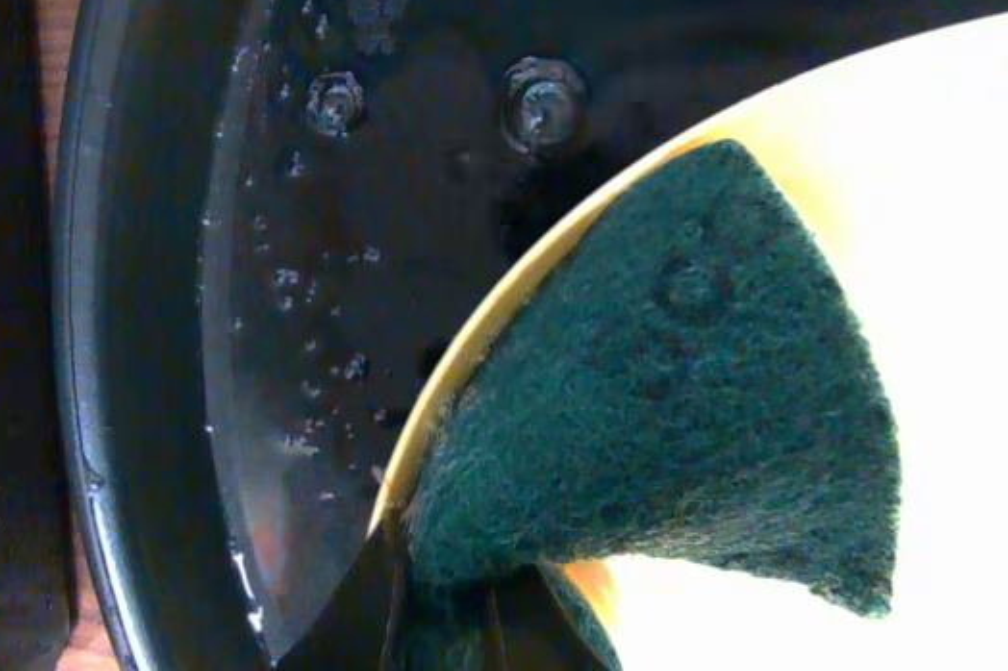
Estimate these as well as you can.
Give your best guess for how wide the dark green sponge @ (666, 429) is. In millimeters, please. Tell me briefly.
Close to 59 mm.
